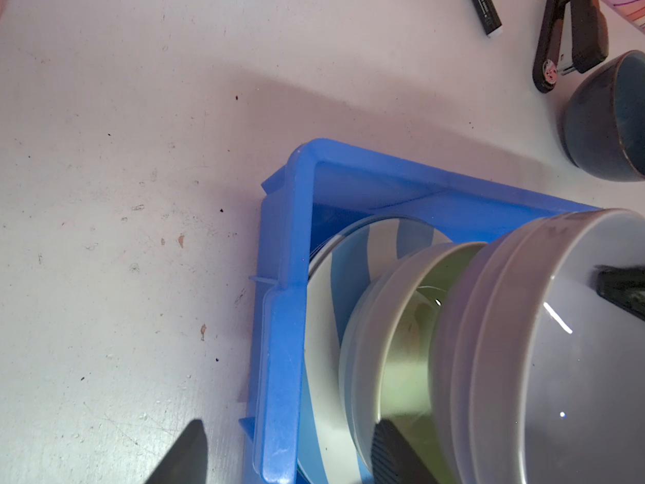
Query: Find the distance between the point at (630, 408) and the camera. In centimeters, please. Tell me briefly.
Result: The point at (630, 408) is at a depth of 21.3 cm.
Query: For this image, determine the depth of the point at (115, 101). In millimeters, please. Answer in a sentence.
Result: The estimated depth of the point at (115, 101) from the camera is 222 mm.
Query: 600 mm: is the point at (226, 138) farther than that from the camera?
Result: No.
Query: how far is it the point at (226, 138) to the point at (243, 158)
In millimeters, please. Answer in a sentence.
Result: The segment joining the point at (226, 138) and the point at (243, 158) has a length of 19 mm.
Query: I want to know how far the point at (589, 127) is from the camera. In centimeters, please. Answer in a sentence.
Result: The camera is separated from the point at (589, 127) by 43.7 cm.
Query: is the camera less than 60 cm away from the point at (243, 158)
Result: Yes.
